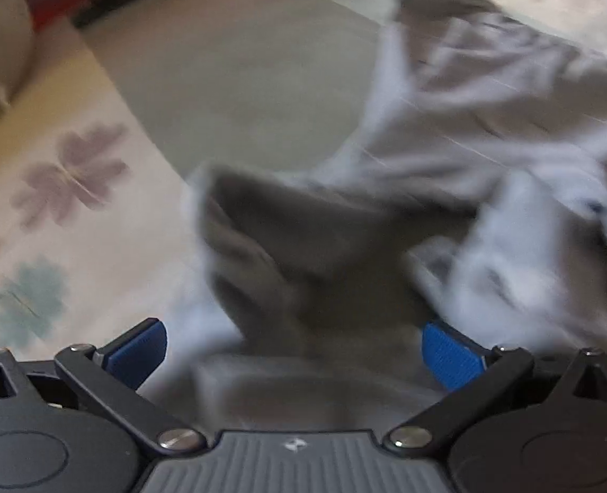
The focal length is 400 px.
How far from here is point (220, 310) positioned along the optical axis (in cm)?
15.0

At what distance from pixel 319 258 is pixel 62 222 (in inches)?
7.28

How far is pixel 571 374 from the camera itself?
7.6 centimetres

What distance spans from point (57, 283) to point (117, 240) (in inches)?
1.94

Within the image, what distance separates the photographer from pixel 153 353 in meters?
0.12

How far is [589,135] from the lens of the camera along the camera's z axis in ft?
0.81

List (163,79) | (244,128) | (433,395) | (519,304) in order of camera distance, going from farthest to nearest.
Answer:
(163,79) > (244,128) > (433,395) > (519,304)

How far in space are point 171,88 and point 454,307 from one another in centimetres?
27.8

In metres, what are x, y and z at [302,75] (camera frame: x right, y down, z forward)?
(-0.001, -0.135, 0.293)

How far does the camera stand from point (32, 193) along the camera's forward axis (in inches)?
10.14

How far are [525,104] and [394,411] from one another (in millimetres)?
227

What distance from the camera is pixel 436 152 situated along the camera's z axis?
0.709 feet

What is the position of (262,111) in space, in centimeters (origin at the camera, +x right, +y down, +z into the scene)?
(-3.0, -9.7, 27.4)

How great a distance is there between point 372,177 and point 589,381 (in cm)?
14.3

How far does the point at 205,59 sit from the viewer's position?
0.32m

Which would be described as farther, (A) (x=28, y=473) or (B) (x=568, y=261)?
(B) (x=568, y=261)

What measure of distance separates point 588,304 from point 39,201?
34.7 centimetres

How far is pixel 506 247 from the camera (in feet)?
0.49

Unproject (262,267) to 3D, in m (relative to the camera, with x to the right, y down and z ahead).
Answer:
(-0.016, 0.008, 0.156)

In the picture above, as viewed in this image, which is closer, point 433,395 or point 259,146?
point 433,395

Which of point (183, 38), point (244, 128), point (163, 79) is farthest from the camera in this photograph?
point (183, 38)

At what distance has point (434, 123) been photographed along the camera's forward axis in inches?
8.91
